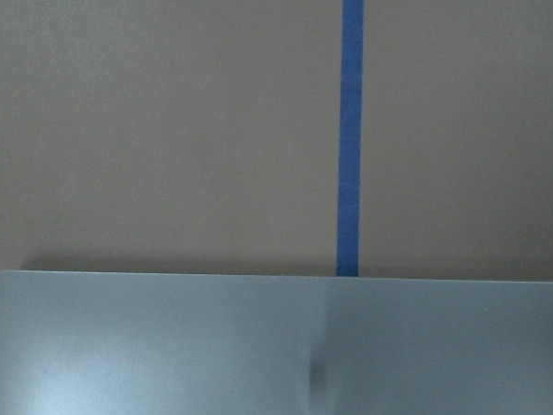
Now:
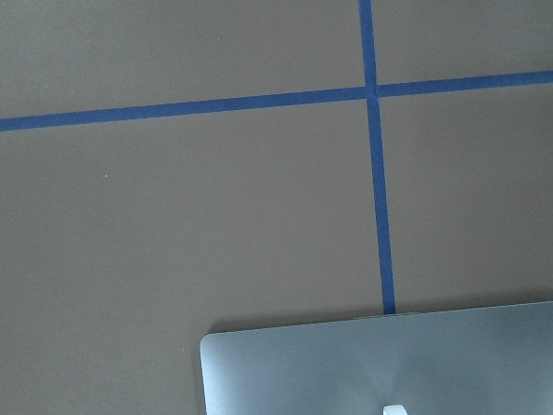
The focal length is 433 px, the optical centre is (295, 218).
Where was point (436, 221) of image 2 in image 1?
[447, 122]
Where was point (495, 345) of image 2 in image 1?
[537, 358]
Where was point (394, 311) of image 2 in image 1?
[353, 273]
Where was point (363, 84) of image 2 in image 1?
out of view
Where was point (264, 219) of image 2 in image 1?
[145, 83]
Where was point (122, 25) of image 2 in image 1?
out of view
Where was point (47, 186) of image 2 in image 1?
out of view
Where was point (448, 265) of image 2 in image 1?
[460, 202]
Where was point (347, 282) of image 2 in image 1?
[276, 210]
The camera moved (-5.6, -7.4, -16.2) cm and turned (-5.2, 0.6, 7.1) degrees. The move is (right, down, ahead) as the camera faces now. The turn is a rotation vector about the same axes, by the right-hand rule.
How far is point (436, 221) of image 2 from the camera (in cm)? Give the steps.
Match in image 1: (447, 122)
Lens distortion: small
Without the rotation = (447, 122) rotated by (5.2, -0.6, -7.1) degrees = (430, 62)
Shift in y = 62 − 221 = -159 px
Pixels from centre = 62 − 218 = -156 px
Depth = (focal length × move down − pixels from centre × move ahead) ÷ shift = (433 × (-7.4) − (-156) × (-16.2)) ÷ (-159) = (-3204.2 − 2527.2) ÷ (-159) = -5731.4 ÷ (-159) = 36.0 cm
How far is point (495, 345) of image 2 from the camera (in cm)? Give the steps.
Match in image 1: (537, 358)
Lens distortion: small
Without the rotation = (537, 358) rotated by (5.2, -0.6, -7.1) degrees = (539, 286)
Shift in y = 286 − 345 = -59 px
Pixels from centre = 286 − 218 = 68 px
Depth = (focal length × move down − pixels from centre × move ahead) ÷ shift = (433 × (-7.4) − 68 × (-16.2)) ÷ (-59) = (-3204.2 − (-1101.6)) ÷ (-59) = -2102.6 ÷ (-59) = 35.6 cm
